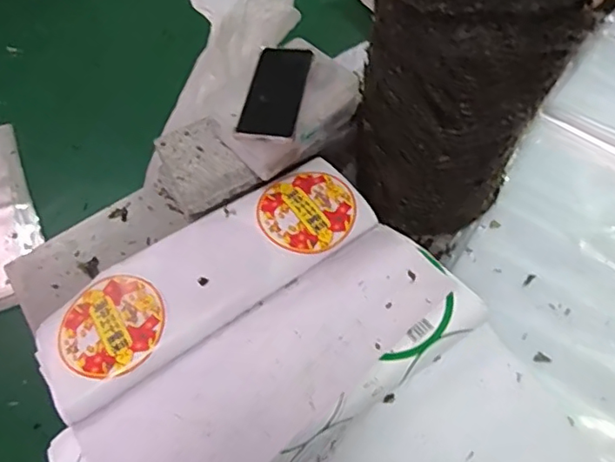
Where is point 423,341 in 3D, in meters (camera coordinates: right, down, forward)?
(0.133, 0.128, 0.666)

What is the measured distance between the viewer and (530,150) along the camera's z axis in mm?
850

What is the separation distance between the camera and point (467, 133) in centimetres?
59.4

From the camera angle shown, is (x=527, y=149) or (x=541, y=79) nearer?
(x=541, y=79)

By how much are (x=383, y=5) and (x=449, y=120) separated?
5.23 inches

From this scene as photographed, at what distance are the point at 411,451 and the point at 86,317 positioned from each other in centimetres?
42.2

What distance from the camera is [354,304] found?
698mm

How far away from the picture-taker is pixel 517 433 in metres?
0.654

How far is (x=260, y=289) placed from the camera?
72.3 centimetres

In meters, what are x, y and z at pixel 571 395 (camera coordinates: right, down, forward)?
(0.306, 0.190, 0.678)

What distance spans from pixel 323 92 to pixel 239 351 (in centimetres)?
34.5

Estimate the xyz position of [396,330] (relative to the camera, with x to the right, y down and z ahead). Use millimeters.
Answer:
(104, 116, 674)

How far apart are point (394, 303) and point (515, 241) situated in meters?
0.209

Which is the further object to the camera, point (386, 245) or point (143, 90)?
point (143, 90)

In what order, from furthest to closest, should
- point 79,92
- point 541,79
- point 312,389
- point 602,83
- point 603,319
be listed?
point 79,92, point 602,83, point 603,319, point 312,389, point 541,79

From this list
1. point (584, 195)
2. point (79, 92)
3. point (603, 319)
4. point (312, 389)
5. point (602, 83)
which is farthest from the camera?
point (79, 92)

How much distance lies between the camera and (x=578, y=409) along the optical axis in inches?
26.32

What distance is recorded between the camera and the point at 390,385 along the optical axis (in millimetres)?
658

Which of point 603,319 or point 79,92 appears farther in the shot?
point 79,92

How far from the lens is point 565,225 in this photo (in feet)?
2.600

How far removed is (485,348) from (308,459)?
251 mm

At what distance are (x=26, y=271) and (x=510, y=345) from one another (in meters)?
0.652

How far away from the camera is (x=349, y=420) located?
663 mm
